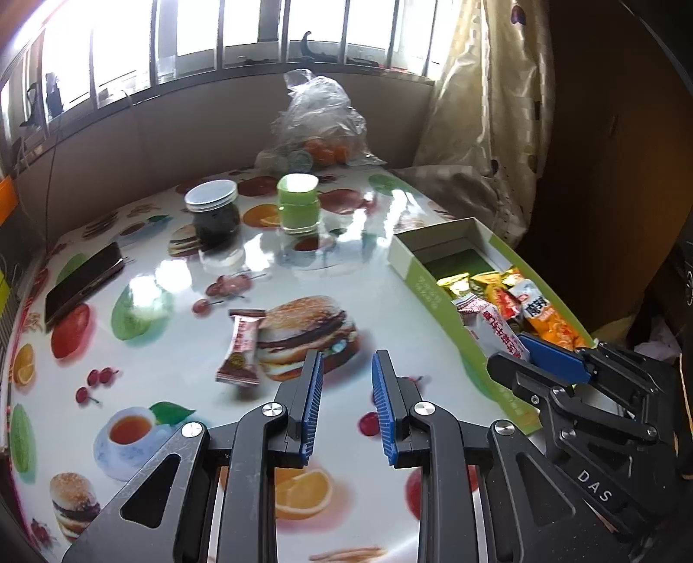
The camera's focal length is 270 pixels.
- Depth order question: does the spot at pixel [499, 325] come after the spot at pixel [464, 393] going away from the camera?
- No.
- camera to the spot at pixel [352, 224] distance pls
Round it.
- The z-distance from the camera to the spot at pixel [352, 224] is 0.36 meters.
- What distance is the spot at pixel [244, 272] from the camera at? Round it.
- The z-distance from the camera to the spot at pixel [244, 272] is 0.28 meters.
- Report the depth value at the spot at pixel [488, 123]. Round it.
- Relative to the camera, the spot at pixel [488, 123] sits at a depth of 0.49 meters.
- Determine whether the spot at pixel [164, 227] is located at a distance greater than 0.2 meters from the camera.
- Yes.
- What's the spatial distance between the spot at pixel [445, 370] and the spot at pixel [464, 393]? Round it.
- As the crow flies, the spot at pixel [445, 370] to the spot at pixel [464, 393] is 0.03 meters.
